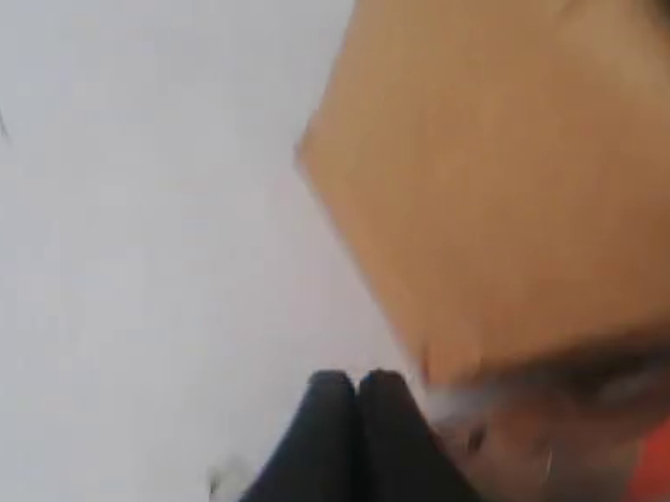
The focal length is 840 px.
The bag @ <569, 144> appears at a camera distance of 193mm.
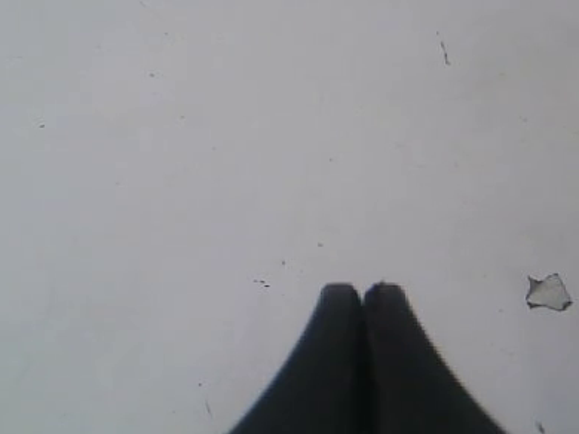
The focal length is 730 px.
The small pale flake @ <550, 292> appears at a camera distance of 348mm.
